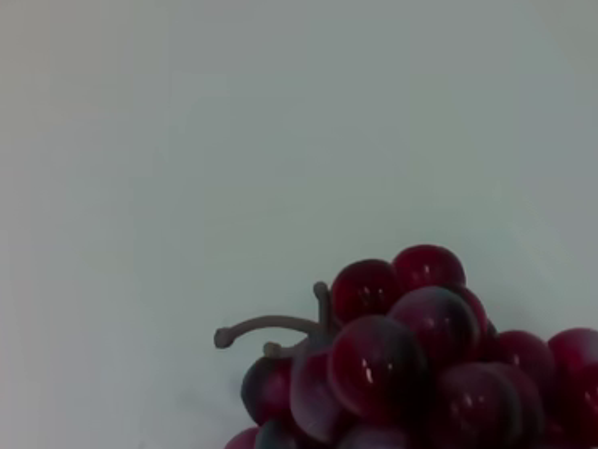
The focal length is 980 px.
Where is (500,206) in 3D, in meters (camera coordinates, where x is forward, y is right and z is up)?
(0.289, 0.059, 0.005)

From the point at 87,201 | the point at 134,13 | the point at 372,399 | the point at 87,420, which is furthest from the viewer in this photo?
the point at 134,13

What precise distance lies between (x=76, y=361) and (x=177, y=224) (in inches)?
2.03

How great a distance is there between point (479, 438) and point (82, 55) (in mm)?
214

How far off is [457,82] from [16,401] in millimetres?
167

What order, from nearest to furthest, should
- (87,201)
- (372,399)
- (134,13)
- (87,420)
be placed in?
(372,399)
(87,420)
(87,201)
(134,13)

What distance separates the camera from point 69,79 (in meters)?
0.335

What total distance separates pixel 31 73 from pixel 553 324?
0.193 m

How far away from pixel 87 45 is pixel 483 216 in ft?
0.495

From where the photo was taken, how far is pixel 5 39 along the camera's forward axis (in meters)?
0.348

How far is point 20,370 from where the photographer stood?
273 millimetres

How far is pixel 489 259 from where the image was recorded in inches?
10.98

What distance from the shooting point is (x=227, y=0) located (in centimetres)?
34.8

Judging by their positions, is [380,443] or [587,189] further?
[587,189]

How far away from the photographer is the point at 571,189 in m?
0.291

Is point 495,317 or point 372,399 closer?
point 372,399

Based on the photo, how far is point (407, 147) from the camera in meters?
0.305

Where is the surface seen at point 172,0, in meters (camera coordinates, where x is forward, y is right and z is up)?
(0.350, -0.045, 0.079)

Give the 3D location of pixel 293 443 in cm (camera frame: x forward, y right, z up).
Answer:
(20.8, -0.1, -4.7)

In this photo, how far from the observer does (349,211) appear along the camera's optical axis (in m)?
0.293

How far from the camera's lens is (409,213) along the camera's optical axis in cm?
29.0

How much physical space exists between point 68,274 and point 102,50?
90 mm

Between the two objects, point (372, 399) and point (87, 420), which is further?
point (87, 420)
